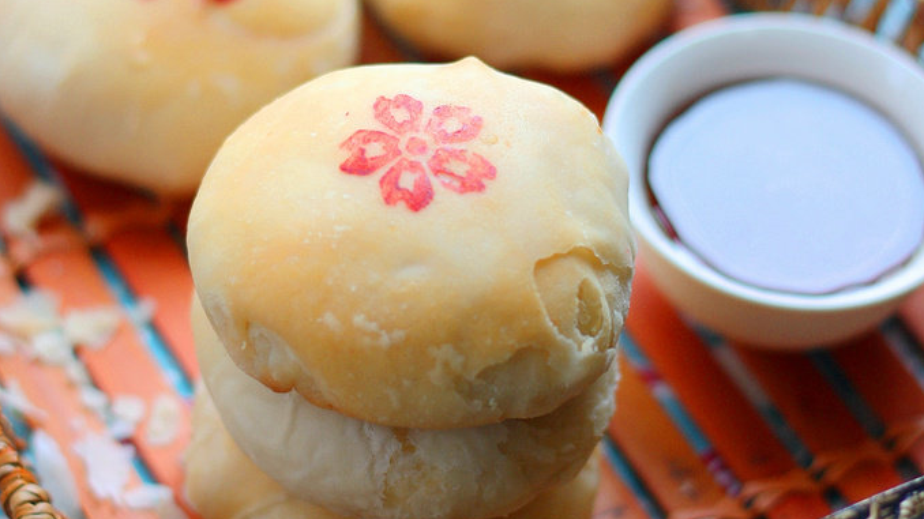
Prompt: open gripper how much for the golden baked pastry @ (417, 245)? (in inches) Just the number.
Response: 2.4

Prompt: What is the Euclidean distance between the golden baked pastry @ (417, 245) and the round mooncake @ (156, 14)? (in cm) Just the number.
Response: 9.7

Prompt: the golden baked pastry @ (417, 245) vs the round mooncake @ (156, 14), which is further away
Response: round mooncake

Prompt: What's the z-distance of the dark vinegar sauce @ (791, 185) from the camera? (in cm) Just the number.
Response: 33.0

